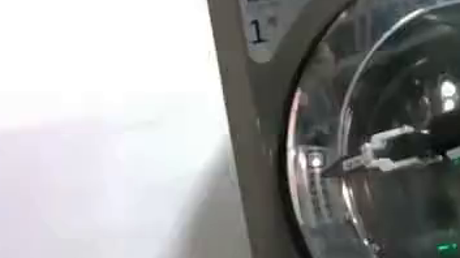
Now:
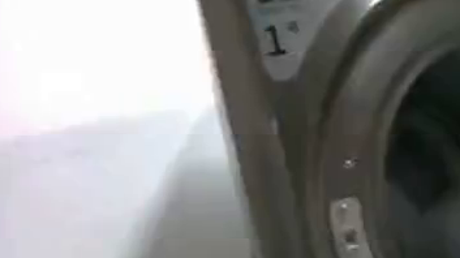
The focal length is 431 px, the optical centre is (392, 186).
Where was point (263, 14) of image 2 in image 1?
[250, 11]
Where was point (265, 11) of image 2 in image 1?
[251, 7]
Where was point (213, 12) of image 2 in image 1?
[215, 8]
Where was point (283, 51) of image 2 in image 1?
[263, 40]
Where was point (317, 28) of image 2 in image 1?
[291, 21]
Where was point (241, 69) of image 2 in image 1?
[233, 55]
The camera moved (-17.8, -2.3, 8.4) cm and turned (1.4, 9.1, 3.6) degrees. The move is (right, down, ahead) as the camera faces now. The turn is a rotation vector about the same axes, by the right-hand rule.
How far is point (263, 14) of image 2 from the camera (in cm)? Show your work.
Match in image 1: (250, 11)
Lens distortion: small
Without the rotation = (250, 11) rotated by (-1.4, -9.1, -3.6) degrees = (160, 23)
Parallax in x = 160 − 263 = -103 px
Pixels from centre = 160 − 392 = -232 px
Depth = (focal length × move right − pixels from centre × move ahead) ÷ parallax = (431 × (-17.8) − (-232) × 8.4) ÷ (-103) = (-7671.8 − (-1948.8)) ÷ (-103) = -5723 ÷ (-103) = 55.6 cm
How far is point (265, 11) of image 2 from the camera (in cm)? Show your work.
Match in image 1: (251, 7)
Lens distortion: small
Without the rotation = (251, 7) rotated by (-1.4, -9.1, -3.6) degrees = (161, 19)
Parallax in x = 161 − 265 = -104 px
Pixels from centre = 161 − 392 = -231 px
Depth = (focal length × move right − pixels from centre × move ahead) ÷ parallax = (431 × (-17.8) − (-231) × 8.4) ÷ (-104) = (-7671.8 − (-1940.4)) ÷ (-104) = -5731.4 ÷ (-104) = 55.1 cm
